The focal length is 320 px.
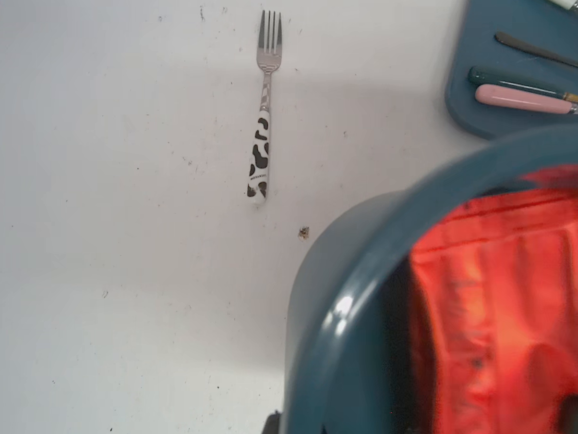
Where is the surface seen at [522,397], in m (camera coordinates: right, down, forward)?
(0.072, 0.053, 0.101)

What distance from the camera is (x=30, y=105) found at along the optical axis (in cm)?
31.0

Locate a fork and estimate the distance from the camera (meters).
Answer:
(264, 104), 0.319 meters

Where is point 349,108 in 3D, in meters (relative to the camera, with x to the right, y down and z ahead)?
(0.060, -0.099, 0.327)

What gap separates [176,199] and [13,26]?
0.869 ft

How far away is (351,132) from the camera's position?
318mm

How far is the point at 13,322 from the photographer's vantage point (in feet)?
0.82

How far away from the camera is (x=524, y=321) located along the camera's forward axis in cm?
9.7

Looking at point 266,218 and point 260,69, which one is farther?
point 260,69

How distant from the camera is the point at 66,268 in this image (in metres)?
0.26

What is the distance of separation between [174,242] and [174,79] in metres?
0.16

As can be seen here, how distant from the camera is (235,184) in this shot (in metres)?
0.29

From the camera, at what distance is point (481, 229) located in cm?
9.4

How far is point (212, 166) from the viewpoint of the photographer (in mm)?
298

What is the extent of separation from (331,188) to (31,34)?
0.35 meters

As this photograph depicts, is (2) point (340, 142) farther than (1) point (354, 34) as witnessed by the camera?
No

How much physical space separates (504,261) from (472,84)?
31.1 centimetres

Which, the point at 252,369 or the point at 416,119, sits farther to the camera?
the point at 416,119
